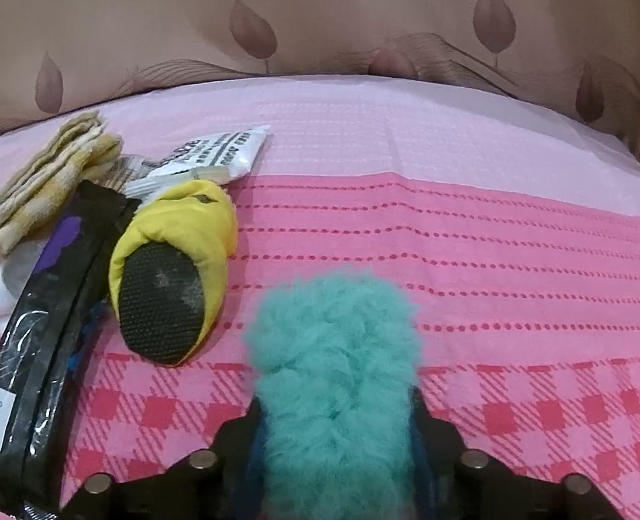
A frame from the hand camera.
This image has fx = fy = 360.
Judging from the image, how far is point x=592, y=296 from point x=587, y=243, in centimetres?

5.1cm

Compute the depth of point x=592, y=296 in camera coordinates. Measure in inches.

6.1in

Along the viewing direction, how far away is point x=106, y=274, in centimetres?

14.1cm

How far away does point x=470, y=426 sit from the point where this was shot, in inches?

4.4in

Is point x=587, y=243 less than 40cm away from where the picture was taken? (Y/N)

Y

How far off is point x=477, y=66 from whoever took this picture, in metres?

0.352m

